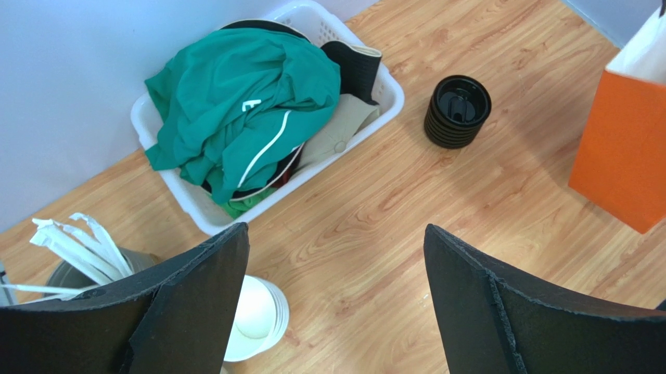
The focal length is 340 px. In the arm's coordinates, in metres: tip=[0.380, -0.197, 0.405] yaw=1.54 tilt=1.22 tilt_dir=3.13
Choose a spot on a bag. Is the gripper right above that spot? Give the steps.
Bag: pixel (621, 155)
Spot straight below the gripper: (350, 289)
Gap right in the image ≈ 0.327 m
Gap up in the image ≈ 0.144 m
Image right, in the arm's axes = (cos(yaw), sin(yaw)) = (cos(1.54), sin(1.54)) = (0.031, 1.000)
Image up, in the arm's axes = (-sin(yaw), cos(yaw)) = (-1.000, 0.031)
Move = gap right · image right + gap up · image up = 0.327 · (0.031, 1.000) + 0.144 · (-1.000, 0.031) = (-0.134, 0.331) m
Goal = tip + move = (0.380, -0.197) + (-0.134, 0.331) = (0.246, 0.134) m
Length of the move = √((-0.134)² + 0.331²) = 0.357 m
Lined up (within 0.02 m)? 0.357 ≥ 0.02, so no
